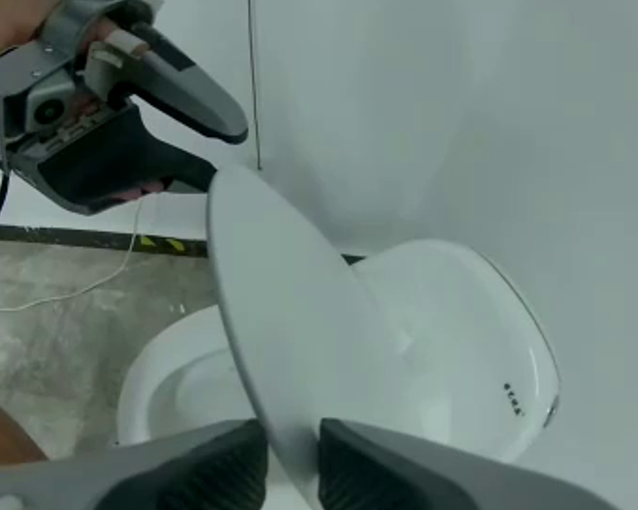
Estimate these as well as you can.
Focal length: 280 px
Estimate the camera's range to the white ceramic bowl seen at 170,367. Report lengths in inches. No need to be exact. 15 inches.
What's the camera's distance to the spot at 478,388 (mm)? 366 millimeters.
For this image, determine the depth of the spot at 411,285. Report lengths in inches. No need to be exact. 19 inches.
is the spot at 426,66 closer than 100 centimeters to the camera Yes.
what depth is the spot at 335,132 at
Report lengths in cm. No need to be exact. 85 centimeters.
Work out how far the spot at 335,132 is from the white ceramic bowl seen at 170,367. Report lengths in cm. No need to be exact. 78 centimeters.
